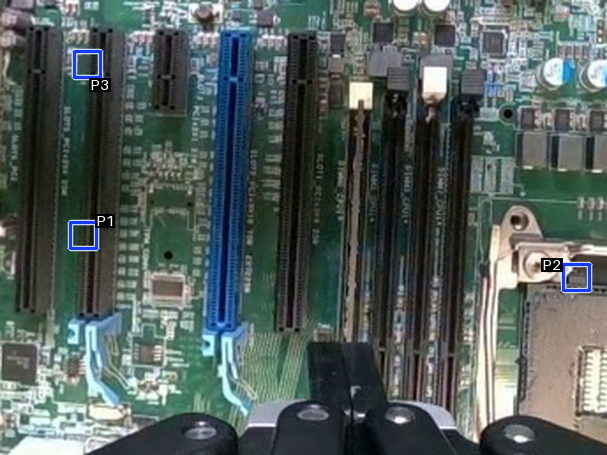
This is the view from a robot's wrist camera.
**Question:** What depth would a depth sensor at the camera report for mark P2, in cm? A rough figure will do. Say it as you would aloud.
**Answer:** twenty-one centimetres

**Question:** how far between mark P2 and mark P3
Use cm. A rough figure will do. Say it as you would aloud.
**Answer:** sixteen centimetres

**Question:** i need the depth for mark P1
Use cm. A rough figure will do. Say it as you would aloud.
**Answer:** twenty-one centimetres

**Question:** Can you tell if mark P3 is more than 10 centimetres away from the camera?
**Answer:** yes

